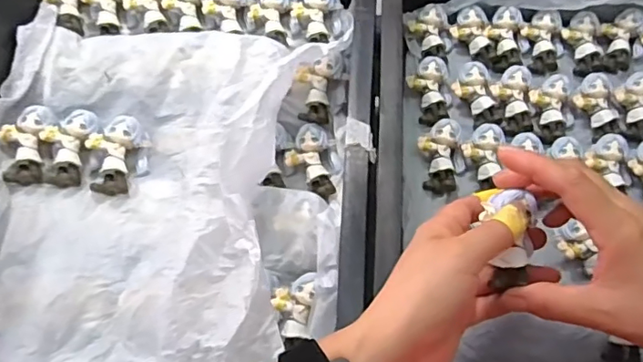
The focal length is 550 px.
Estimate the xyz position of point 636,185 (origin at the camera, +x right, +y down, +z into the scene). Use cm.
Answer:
(26.3, 0.4, 42.9)

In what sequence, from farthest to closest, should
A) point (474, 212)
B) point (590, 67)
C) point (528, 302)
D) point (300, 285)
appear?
point (590, 67) → point (300, 285) → point (474, 212) → point (528, 302)

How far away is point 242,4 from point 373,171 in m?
0.219

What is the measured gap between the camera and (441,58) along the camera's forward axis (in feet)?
1.604

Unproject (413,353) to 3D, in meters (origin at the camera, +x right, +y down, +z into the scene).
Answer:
(0.046, 0.084, 0.257)

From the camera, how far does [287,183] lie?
46.0cm

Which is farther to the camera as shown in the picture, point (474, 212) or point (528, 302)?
point (474, 212)

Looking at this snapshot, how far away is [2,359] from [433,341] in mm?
290

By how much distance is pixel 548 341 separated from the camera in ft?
1.245

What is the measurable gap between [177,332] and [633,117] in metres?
0.404

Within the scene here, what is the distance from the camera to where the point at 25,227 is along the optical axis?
0.427m

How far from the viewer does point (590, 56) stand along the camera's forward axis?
483 mm

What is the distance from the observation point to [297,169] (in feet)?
1.532

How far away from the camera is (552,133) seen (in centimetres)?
45.1

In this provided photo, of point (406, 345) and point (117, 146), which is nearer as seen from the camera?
point (406, 345)

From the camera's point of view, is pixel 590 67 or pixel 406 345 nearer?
pixel 406 345

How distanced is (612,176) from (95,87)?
16.52 inches

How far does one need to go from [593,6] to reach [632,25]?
39 millimetres

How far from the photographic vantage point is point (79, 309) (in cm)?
39.4

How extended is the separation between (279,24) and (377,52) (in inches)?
4.42

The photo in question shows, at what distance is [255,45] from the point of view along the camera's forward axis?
46.0 cm

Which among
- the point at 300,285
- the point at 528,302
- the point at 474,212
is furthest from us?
the point at 300,285

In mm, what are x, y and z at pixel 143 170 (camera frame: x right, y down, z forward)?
(-136, -7, 449)
